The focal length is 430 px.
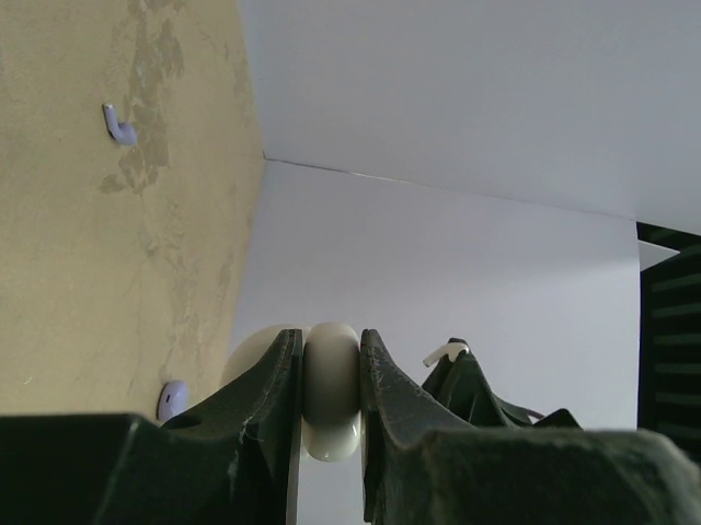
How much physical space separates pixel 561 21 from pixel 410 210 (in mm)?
498

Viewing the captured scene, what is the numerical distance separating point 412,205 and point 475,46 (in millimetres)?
426

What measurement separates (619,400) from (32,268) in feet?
3.575

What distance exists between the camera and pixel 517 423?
1.132ft

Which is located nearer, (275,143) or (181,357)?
(181,357)

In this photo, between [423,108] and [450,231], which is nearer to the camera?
[423,108]

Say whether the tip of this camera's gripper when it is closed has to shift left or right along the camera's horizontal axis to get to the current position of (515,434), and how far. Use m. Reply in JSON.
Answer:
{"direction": "right", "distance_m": 0.020}

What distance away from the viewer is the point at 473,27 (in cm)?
56.8

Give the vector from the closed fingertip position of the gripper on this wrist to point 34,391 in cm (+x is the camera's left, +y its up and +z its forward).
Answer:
(17.9, -4.8, 9.7)

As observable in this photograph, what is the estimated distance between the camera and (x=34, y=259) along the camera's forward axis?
0.227 metres

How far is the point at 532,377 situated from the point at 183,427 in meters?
0.976

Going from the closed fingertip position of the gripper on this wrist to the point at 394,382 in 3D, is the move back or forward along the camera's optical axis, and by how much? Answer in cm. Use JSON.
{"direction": "back", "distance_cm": 5.4}

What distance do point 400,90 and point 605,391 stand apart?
30.95 inches

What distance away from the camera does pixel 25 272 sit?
0.222m

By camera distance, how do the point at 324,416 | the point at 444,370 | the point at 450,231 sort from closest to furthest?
the point at 324,416 → the point at 444,370 → the point at 450,231

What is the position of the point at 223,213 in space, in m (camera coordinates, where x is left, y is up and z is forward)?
(0.199, 0.079, 0.640)

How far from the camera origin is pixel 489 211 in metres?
1.007

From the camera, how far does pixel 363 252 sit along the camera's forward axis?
940 mm

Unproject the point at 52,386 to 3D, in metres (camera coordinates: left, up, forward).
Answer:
(0.189, -0.075, 0.261)

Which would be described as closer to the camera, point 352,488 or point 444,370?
point 444,370

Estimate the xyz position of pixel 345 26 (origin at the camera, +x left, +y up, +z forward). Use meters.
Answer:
(0.015, 0.335, 0.591)

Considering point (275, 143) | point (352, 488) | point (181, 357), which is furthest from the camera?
point (275, 143)

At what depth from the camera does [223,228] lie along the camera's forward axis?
0.653 m

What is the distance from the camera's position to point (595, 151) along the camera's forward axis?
0.802m

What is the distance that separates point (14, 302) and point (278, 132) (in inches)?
27.56

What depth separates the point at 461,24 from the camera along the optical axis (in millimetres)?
567

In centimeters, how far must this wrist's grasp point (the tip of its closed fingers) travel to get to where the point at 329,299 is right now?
75.6
